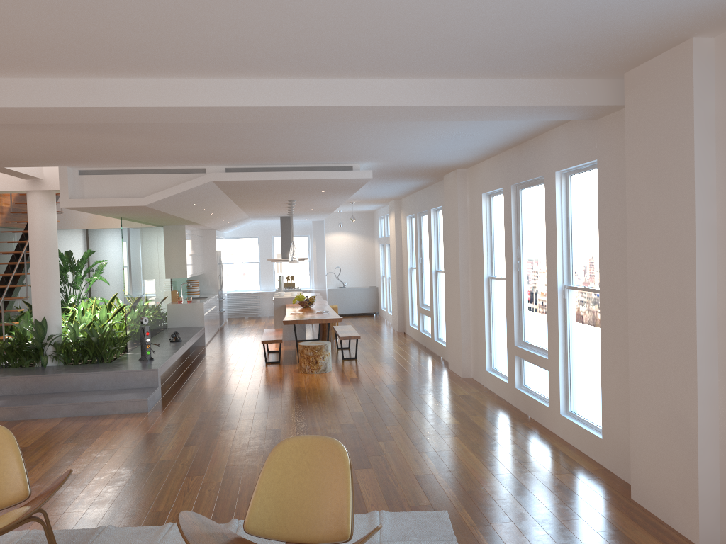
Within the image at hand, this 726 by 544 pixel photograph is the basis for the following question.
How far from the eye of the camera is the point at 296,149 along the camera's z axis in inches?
241

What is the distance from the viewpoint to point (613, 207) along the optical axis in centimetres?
451

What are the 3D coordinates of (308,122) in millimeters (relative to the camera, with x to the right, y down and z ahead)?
(-421, -1160, 4886)

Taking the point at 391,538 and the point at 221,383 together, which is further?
the point at 221,383

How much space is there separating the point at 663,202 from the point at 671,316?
2.21 feet

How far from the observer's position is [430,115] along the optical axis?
14.4ft

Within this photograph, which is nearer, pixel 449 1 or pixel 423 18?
pixel 449 1

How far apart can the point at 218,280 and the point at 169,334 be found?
3.73 meters

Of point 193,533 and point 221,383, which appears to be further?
point 221,383

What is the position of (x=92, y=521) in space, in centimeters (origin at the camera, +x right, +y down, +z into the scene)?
(-175, 162, 407)

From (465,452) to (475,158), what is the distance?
3.42m

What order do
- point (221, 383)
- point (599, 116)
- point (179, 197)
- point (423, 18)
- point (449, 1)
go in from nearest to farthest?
point (449, 1)
point (423, 18)
point (599, 116)
point (179, 197)
point (221, 383)

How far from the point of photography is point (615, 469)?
4.62 meters

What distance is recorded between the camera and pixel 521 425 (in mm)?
5949

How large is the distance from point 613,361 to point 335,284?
12292mm

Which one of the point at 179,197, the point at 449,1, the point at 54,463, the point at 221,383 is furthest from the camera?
the point at 221,383

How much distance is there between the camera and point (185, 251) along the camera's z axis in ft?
38.3

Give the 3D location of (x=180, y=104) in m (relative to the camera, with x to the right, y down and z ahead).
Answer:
(-1.13, -1.04, 3.88)

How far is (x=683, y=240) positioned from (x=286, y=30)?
8.00ft

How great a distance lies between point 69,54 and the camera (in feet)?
11.0

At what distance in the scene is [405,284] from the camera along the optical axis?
12.5m

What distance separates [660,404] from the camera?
381 cm

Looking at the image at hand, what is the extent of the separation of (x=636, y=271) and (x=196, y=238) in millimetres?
10502
